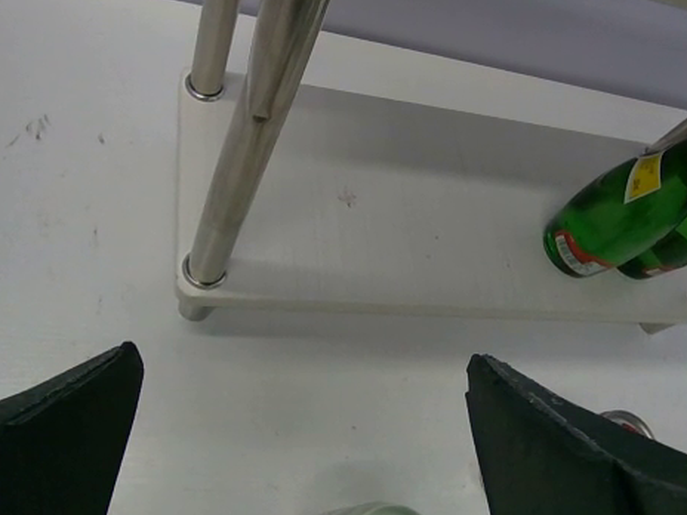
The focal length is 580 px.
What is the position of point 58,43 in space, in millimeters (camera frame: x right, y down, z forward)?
(-248, -186, 505)

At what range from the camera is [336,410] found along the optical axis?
443 millimetres

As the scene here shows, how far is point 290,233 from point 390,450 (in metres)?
0.18

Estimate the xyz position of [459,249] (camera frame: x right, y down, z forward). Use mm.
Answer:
(93, -6, 473)

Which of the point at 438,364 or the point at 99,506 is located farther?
the point at 438,364

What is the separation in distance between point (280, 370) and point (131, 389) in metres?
0.31

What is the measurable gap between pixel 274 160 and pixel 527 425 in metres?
0.37

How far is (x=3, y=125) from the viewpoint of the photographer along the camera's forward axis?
1.489 feet

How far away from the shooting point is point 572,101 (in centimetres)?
72.1

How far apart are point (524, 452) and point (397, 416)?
36.4cm

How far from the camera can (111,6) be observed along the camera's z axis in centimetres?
54.3

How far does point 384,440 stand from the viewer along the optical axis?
446 millimetres

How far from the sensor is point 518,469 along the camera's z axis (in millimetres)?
109

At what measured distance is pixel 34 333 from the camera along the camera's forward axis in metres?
0.39

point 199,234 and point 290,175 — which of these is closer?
point 199,234

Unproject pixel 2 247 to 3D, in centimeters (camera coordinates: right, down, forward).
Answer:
(-24.7, -0.7, 41.0)

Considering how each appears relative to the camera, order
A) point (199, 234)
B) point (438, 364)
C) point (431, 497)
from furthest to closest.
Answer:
1. point (438, 364)
2. point (431, 497)
3. point (199, 234)

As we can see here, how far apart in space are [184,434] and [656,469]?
0.37 metres

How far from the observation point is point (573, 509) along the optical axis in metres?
0.09

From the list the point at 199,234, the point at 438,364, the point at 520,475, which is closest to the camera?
the point at 520,475

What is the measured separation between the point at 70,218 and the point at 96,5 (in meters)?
0.23

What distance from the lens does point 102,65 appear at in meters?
0.51

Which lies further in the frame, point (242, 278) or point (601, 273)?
point (601, 273)
